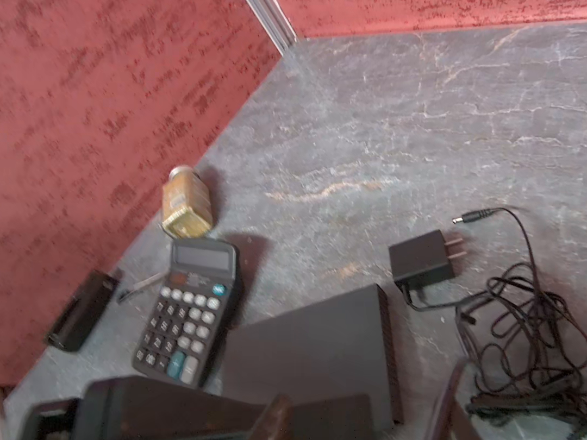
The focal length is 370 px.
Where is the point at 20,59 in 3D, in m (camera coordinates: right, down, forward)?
(-0.356, -0.203, 0.555)

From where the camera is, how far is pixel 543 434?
0.213m

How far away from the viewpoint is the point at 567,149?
292 mm

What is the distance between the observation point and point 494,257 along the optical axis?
286 millimetres

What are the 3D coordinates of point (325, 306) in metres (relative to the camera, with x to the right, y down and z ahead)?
(0.031, 0.071, 0.330)

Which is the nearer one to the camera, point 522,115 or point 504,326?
point 504,326

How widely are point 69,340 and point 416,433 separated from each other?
1.546 ft

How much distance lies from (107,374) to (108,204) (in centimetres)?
27.2

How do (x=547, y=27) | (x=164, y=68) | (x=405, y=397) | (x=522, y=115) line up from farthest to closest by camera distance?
(x=164, y=68) → (x=547, y=27) → (x=522, y=115) → (x=405, y=397)

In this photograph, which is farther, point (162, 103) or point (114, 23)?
point (162, 103)

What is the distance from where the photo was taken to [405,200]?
369 mm

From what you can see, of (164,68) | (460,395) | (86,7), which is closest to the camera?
(460,395)

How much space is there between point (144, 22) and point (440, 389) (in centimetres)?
65.3

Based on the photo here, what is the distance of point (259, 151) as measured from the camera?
1.902 ft

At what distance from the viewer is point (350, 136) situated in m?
0.476

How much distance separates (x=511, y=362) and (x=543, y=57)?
314 millimetres

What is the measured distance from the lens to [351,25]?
63.5 cm

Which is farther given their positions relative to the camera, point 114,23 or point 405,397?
point 114,23

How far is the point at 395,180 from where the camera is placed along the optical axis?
0.393 metres

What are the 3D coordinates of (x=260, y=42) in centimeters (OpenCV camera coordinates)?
(-6.0, -34.1, 75.8)

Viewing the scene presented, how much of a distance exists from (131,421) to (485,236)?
0.914 feet

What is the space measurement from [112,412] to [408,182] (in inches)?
12.47

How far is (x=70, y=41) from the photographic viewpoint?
0.582 m
